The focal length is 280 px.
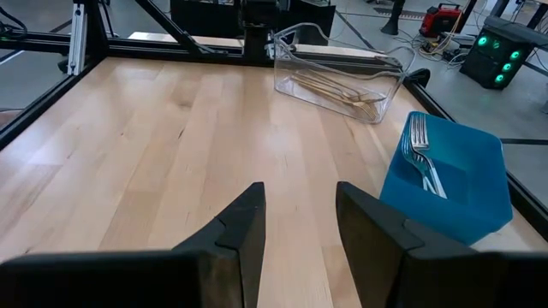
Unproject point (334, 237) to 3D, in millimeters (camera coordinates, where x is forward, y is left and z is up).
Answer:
(316, -70, -97)

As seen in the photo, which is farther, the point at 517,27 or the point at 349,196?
the point at 517,27

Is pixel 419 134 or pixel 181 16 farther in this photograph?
pixel 181 16

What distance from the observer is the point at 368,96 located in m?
0.58

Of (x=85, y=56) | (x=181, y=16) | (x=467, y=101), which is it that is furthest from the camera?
(x=467, y=101)

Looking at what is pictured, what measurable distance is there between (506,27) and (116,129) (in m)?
3.61

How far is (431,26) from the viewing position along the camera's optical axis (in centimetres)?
355.0

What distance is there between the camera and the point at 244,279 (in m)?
0.07

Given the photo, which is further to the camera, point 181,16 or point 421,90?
point 181,16

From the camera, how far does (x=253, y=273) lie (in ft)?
0.25

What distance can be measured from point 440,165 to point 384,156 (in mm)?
87

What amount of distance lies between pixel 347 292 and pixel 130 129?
0.38m

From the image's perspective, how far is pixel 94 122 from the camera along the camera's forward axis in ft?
1.44

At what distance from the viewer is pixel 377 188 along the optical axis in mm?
385

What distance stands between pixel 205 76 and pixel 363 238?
23.13 inches

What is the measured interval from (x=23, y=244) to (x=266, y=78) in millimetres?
499

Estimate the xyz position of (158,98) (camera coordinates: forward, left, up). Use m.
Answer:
(0.514, 0.211, 0.100)

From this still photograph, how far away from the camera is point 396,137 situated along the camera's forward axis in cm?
49.0

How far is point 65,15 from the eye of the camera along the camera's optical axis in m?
3.17

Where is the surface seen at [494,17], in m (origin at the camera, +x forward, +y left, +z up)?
(2.915, -2.351, 1.431)

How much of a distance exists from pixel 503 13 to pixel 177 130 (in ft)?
13.32

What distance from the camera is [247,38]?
2.089ft

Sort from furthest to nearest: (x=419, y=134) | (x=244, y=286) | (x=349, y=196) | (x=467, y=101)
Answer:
1. (x=467, y=101)
2. (x=419, y=134)
3. (x=349, y=196)
4. (x=244, y=286)
